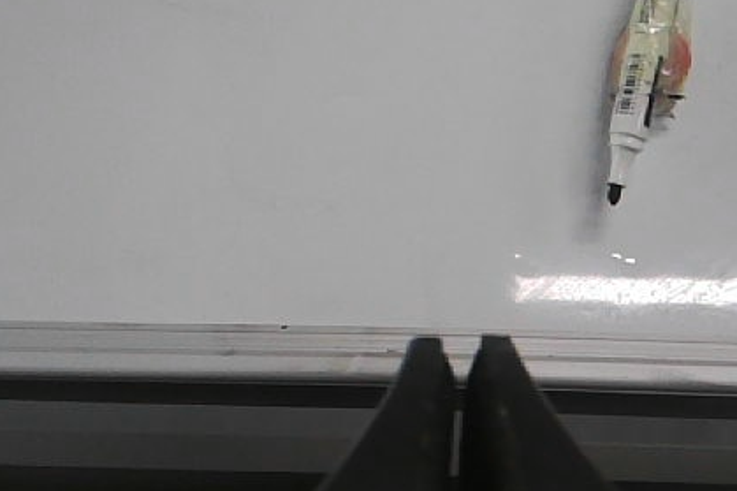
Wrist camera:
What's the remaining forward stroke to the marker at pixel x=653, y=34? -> Approx. 8.7 in.
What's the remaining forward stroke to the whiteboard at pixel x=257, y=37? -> Approx. 9.8 in.
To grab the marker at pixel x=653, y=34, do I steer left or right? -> Right.
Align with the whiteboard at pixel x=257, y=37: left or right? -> Left.
